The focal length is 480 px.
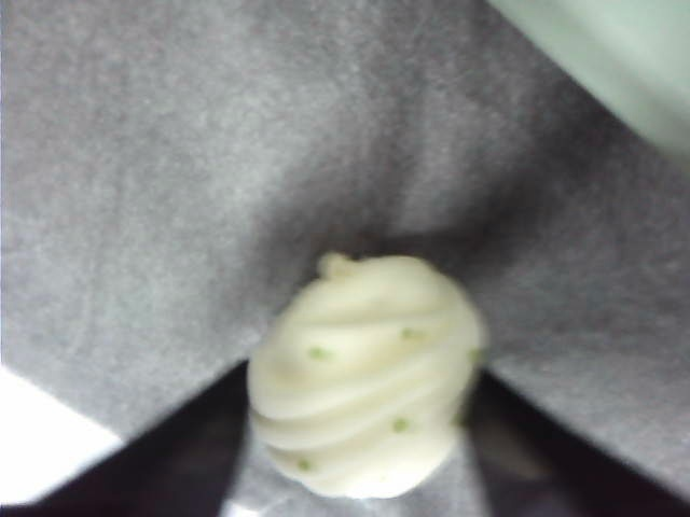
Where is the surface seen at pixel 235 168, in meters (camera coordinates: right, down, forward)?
(-0.028, -0.021, 0.116)

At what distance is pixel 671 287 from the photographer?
0.398ft

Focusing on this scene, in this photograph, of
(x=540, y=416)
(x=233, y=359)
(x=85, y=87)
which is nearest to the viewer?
(x=540, y=416)

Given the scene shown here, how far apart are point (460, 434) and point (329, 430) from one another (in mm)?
32

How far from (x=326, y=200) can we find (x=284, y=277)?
2.3cm

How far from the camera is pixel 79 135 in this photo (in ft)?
0.377

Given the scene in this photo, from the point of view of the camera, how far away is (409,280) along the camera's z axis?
0.097 meters

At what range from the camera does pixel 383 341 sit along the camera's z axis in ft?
0.305

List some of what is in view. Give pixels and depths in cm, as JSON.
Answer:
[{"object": "ridged bun", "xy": [367, 377], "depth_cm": 9.2}]

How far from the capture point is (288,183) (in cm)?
11.7

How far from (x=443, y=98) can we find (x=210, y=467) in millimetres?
91

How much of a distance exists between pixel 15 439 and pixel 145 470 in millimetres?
100

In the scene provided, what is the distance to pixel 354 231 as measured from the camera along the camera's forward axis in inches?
4.72

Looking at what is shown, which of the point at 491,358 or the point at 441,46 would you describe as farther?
the point at 491,358

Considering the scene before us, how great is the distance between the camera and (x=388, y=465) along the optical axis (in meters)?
0.096

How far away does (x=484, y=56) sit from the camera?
0.106 metres

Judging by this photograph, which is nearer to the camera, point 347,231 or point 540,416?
point 540,416

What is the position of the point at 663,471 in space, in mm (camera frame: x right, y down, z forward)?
(89, 61, 139)
